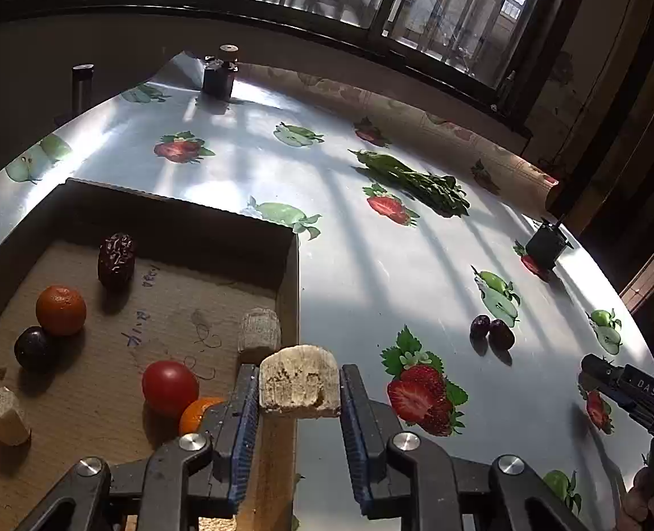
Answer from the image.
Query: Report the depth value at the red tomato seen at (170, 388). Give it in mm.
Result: Estimated at 153 millimetres.
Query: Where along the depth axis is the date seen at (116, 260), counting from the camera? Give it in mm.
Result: I'd say 201 millimetres.
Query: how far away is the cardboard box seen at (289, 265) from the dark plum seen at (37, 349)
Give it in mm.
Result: roughly 179 millimetres
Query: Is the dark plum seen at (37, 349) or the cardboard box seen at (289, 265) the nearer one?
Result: The dark plum is the nearer one.
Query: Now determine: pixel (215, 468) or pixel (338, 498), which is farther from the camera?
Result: Farther: pixel (338, 498)
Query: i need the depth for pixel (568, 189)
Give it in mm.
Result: 1293 millimetres.
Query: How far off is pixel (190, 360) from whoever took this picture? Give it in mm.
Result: 195 millimetres.
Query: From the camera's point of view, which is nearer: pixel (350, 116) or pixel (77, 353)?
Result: It looks like pixel (77, 353) is nearer.
